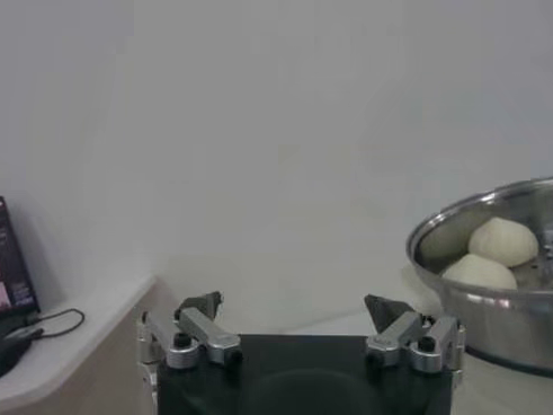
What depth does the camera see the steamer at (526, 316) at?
10.7 inches.
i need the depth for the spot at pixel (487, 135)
The camera is 25.9 inches from the spot at pixel (487, 135).
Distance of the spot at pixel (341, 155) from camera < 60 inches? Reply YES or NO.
YES.
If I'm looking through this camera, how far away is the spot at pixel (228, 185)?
The camera is 28.6 inches from the spot at pixel (228, 185).
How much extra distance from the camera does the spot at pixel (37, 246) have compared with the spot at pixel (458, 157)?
The gap is 4.3 inches.
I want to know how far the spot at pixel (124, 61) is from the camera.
Maybe 27.5 inches.
